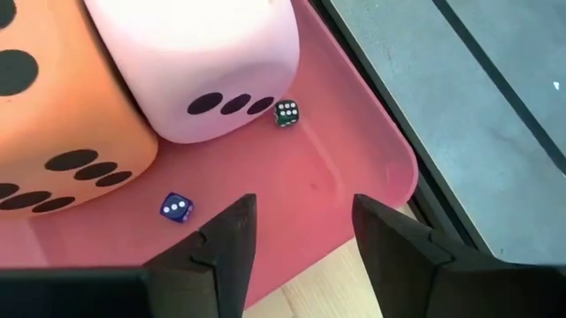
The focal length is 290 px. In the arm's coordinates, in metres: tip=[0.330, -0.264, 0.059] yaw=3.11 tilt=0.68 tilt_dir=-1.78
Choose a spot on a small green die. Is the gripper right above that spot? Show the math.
Small green die: at (286, 107)
Where the gripper would land: (282, 223)
Error right in the image ≈ 0.000 m
Error up in the image ≈ 0.074 m
Image right, in the arm's axes = (cos(yaw), sin(yaw)) = (cos(3.11), sin(3.11)) = (-1.000, 0.032)
Image up, in the arm's axes = (-sin(yaw), cos(yaw)) = (-0.032, -1.000)
Move = error right · image right + error up · image up = 0.000 · (-1.000, 0.032) + 0.074 · (-0.032, -1.000) = (-0.002, -0.074) m
Goal = tip + move = (0.330, -0.264) + (-0.002, -0.074) = (0.328, -0.338) m
Length of the move = √((-0.002)² + (-0.074)²) = 0.074 m
Lined up (within 0.02 m)? 0.074 ≥ 0.02, so no
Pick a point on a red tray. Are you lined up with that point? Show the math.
Red tray: at (331, 158)
Where the gripper would land: (282, 223)
Error right in the image ≈ 0.032 m
Error up in the image ≈ 0.043 m
Image right, in the arm's axes = (cos(yaw), sin(yaw)) = (cos(3.11), sin(3.11)) = (-1.000, 0.032)
Image up, in the arm's axes = (-sin(yaw), cos(yaw)) = (-0.032, -1.000)
Move = error right · image right + error up · image up = 0.032 · (-1.000, 0.032) + 0.043 · (-0.032, -1.000) = (-0.033, -0.042) m
Goal = tip + move = (0.330, -0.264) + (-0.033, -0.042) = (0.297, -0.306) m
Length of the move = √((-0.033)² + (-0.042)²) = 0.053 m
Lined up (within 0.02 m)? 0.053 ≥ 0.02, so no
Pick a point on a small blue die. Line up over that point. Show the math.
Small blue die: at (178, 206)
Where the gripper would land: (282, 223)
Error right in the image ≈ -0.062 m
Error up in the image ≈ 0.008 m
Image right, in the arm's axes = (cos(yaw), sin(yaw)) = (cos(3.11), sin(3.11)) = (-1.000, 0.032)
Image up, in the arm's axes = (-sin(yaw), cos(yaw)) = (-0.032, -1.000)
Move = error right · image right + error up · image up = -0.062 · (-1.000, 0.032) + 0.008 · (-0.032, -1.000) = (0.062, -0.010) m
Goal = tip + move = (0.330, -0.264) + (0.062, -0.010) = (0.392, -0.274) m
Length of the move = √(0.062² + (-0.010)²) = 0.063 m
Lined up to begin with (within 0.02 m)? 0.063 ≥ 0.02, so no
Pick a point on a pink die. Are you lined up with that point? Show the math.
Pink die: at (205, 53)
Where the gripper would land: (282, 223)
Error right in the image ≈ -0.044 m
Error up in the image ≈ 0.060 m
Image right, in the arm's axes = (cos(yaw), sin(yaw)) = (cos(3.11), sin(3.11)) = (-1.000, 0.032)
Image up, in the arm's axes = (-sin(yaw), cos(yaw)) = (-0.032, -1.000)
Move = error right · image right + error up · image up = -0.044 · (-1.000, 0.032) + 0.060 · (-0.032, -1.000) = (0.042, -0.061) m
Goal = tip + move = (0.330, -0.264) + (0.042, -0.061) = (0.372, -0.325) m
Length of the move = √(0.042² + (-0.061)²) = 0.074 m
Lined up (within 0.02 m)? 0.074 ≥ 0.02, so no
